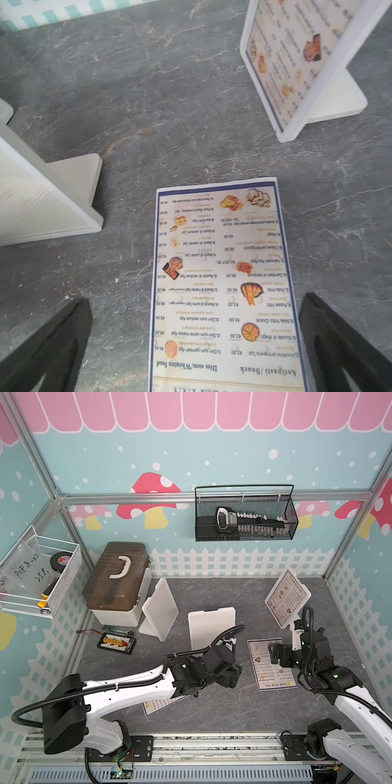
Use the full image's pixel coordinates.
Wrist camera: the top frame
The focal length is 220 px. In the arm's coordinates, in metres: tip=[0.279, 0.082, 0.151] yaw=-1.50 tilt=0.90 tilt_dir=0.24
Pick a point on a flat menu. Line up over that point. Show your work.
Flat menu: at (223, 264)
Spot straight below the gripper: (222, 304)
Error right in the image ≈ 0.003 m
Error up in the image ≈ 0.036 m
Image right, in the arm's axes = (cos(yaw), sin(yaw)) = (cos(-1.50), sin(-1.50)) = (0.071, -0.997)
Image up, in the arm's axes = (-sin(yaw), cos(yaw)) = (0.997, 0.071)
Move = error right × image right + error up × image up = 0.003 × (0.071, -0.997) + 0.036 × (0.997, 0.071) = (0.036, 0.000) m
Target = tip + move = (0.279, 0.082) + (0.036, 0.000) = (0.315, 0.082) m
Distance to move = √(0.036² + 0.000²) = 0.036 m
Already lined up (within 0.02 m)? 0.036 ≥ 0.02, so no
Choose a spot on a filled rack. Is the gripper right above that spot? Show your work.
Filled rack: at (338, 99)
Spot straight below the gripper: (222, 304)
Error right in the image ≈ 0.150 m
Error up in the image ≈ 0.211 m
Image right, in the arm's axes = (cos(yaw), sin(yaw)) = (cos(-1.50), sin(-1.50)) = (0.071, -0.997)
Image up, in the arm's axes = (-sin(yaw), cos(yaw)) = (0.997, 0.071)
Move = error right × image right + error up × image up = 0.150 × (0.071, -0.997) + 0.211 × (0.997, 0.071) = (0.221, -0.135) m
Target = tip + move = (0.279, 0.082) + (0.221, -0.135) = (0.500, -0.053) m
Distance to move = √(0.221² + (-0.135)²) = 0.259 m
Lined up (within 0.02 m)? 0.259 ≥ 0.02, so no
